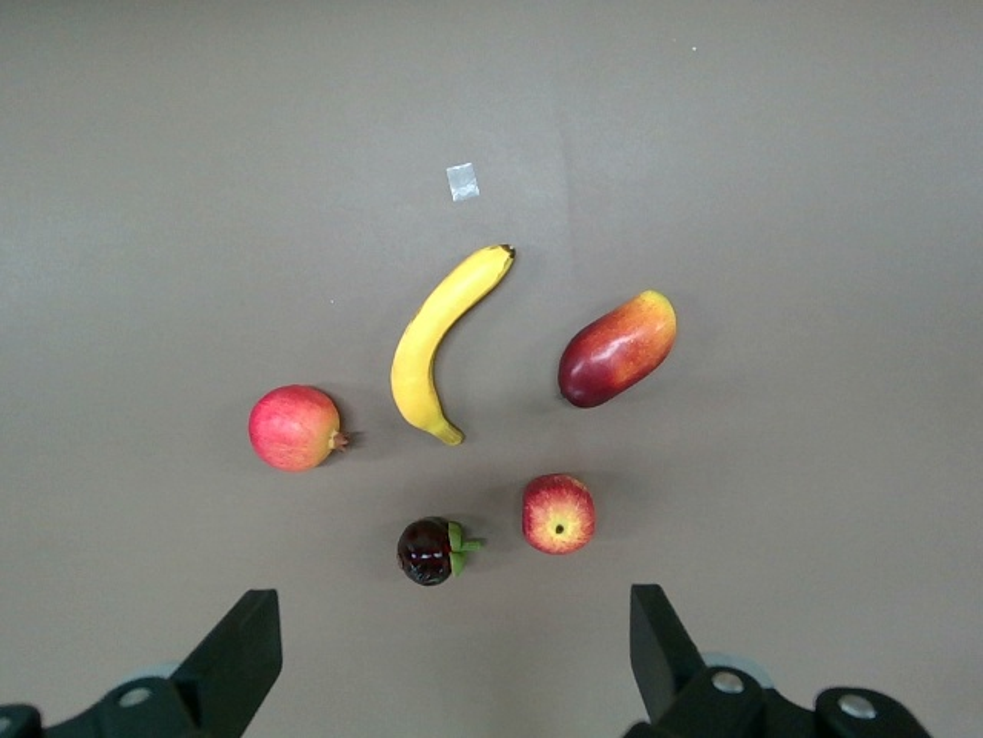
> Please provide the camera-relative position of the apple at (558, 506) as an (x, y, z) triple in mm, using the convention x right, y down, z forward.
(54, 114, 520)
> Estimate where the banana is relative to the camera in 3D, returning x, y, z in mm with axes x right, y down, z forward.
(-11, -91, 513)
